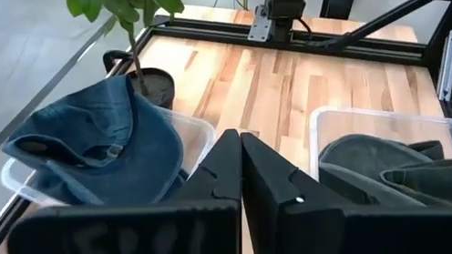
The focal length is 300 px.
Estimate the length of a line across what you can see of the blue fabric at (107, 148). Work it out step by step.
Real size ~ 17.7 cm
Opposite edges: (52, 195), (156, 108)
Apparent size = sqrt((156 - 52)**2 + (195 - 108)**2) = 136 px
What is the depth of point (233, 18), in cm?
88.8
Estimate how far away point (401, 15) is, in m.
0.63
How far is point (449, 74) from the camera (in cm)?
63.7
